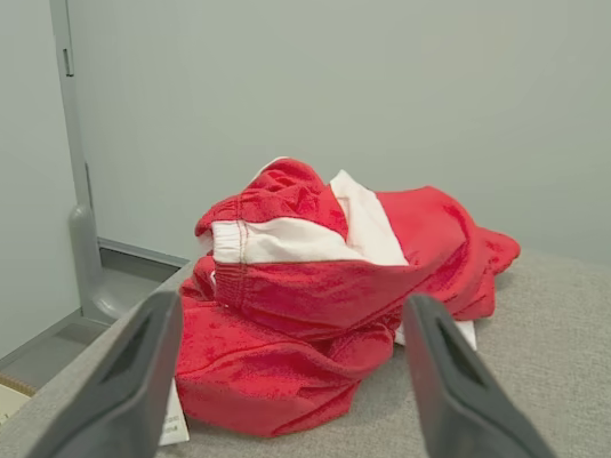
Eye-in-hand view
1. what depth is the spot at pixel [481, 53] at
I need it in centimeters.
74.6 cm
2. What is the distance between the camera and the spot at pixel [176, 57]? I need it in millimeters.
879 mm
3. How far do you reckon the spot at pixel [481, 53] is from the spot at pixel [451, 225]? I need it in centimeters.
46.1 cm
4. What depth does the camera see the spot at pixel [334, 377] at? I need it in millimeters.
286 mm
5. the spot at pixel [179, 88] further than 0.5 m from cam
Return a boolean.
true
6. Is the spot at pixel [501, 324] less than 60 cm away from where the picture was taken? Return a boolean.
true
